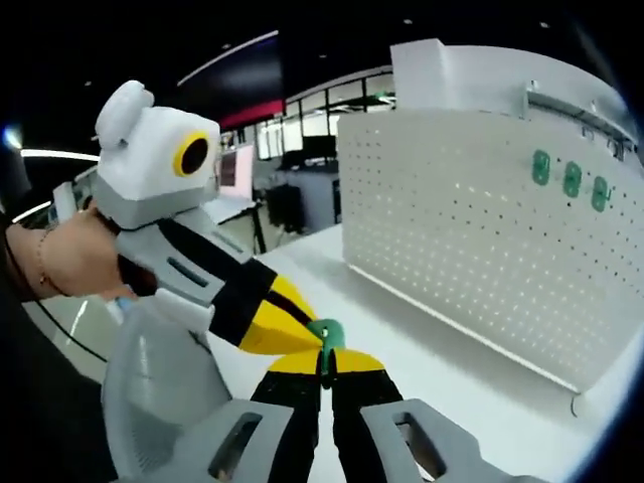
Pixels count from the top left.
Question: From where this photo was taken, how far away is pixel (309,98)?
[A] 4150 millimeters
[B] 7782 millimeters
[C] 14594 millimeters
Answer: [A]

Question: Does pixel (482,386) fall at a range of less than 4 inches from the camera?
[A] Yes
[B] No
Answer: [B]

